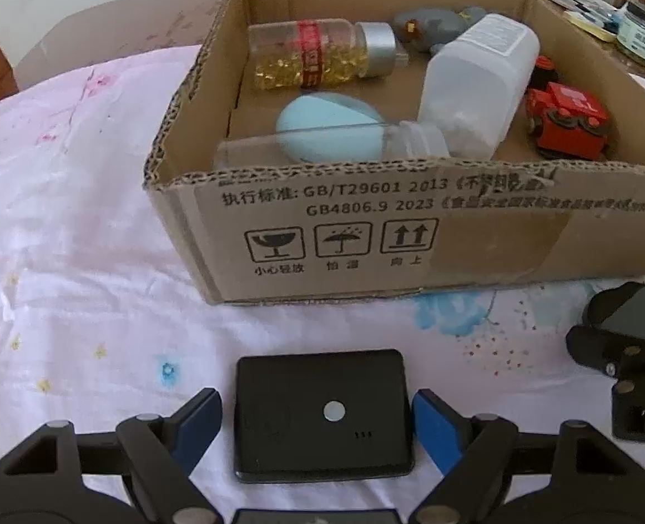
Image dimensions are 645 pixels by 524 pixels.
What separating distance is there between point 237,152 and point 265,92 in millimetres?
123

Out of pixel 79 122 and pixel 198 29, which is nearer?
pixel 79 122

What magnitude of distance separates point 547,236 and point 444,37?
189mm

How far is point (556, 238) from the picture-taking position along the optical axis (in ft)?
0.49

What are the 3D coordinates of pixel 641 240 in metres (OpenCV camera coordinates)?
(0.150, -0.014, 0.153)

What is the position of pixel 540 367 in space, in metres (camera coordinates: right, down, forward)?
(0.098, 0.045, 0.162)

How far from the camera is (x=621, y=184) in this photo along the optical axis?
0.12m

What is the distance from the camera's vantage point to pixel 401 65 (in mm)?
279

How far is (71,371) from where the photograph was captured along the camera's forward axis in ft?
0.53

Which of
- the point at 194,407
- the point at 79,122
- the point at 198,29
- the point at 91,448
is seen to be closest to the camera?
the point at 91,448

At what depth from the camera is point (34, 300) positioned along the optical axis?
18.0 cm

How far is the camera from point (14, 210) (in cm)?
22.1

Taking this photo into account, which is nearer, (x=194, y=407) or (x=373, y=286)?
(x=194, y=407)

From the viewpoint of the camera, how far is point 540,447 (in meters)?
0.08

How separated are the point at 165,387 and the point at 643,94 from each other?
29.7cm

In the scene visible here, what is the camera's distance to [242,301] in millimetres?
177

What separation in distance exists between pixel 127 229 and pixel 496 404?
0.20 m

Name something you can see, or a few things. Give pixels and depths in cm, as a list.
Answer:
- pink floral cloth (15, 258): 19.6 cm
- cardboard box (432, 236): 14.7 cm
- pill bottle (315, 55): 22.9 cm
